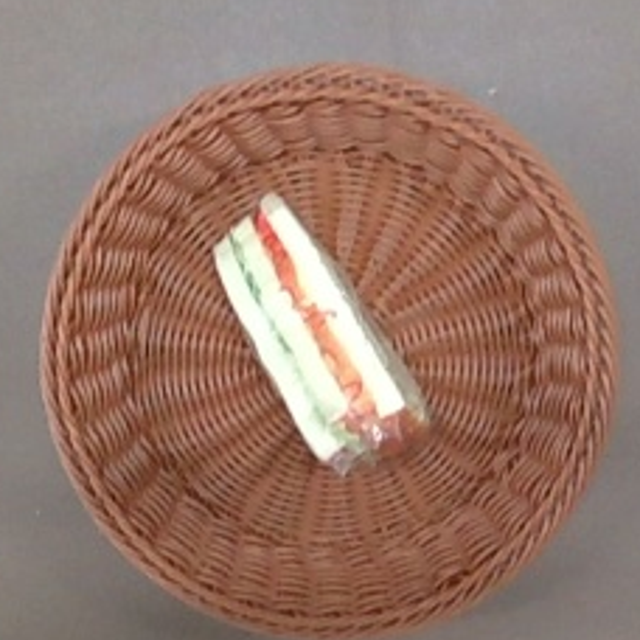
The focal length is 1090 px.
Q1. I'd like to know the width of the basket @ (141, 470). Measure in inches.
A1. Around 11.5 inches across.

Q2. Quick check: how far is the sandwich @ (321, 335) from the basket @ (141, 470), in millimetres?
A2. My estimate is 147 millimetres.

